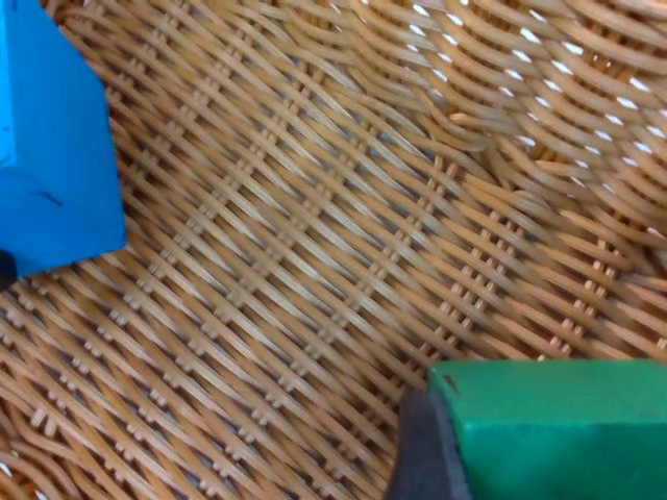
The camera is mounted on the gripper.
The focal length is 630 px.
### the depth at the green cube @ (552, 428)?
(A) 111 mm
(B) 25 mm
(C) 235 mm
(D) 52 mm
A

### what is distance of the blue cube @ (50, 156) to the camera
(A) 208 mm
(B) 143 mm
B

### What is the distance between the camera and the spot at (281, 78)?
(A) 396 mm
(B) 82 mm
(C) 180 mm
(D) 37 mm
C

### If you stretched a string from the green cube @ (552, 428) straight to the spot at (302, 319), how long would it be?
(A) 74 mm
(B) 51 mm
A

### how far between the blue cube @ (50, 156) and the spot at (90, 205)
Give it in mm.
17 mm.

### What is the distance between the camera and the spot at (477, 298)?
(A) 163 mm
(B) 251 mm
A

